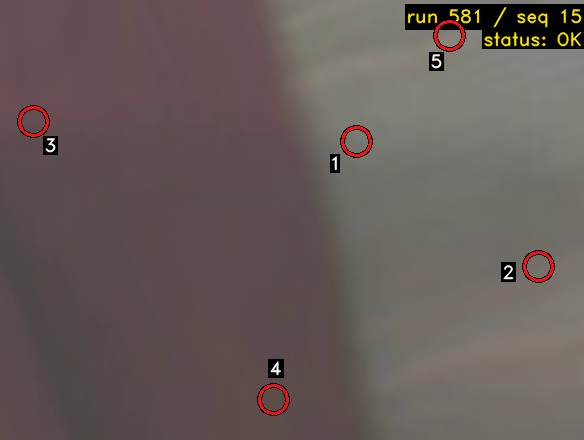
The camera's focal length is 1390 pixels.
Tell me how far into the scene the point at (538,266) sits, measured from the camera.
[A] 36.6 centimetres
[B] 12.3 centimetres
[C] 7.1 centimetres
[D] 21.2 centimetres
[D]
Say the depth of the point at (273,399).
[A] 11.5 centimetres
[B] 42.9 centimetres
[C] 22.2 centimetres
[C]
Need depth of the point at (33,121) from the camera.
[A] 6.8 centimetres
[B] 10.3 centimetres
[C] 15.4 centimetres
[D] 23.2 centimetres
[D]
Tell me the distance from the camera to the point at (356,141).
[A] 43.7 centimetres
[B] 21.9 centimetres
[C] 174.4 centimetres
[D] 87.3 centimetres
[B]
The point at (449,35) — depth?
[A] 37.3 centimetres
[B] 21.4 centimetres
[B]
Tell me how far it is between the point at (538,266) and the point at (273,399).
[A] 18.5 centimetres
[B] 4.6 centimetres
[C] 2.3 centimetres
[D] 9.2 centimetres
[B]
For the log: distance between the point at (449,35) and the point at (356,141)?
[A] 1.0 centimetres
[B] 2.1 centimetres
[B]
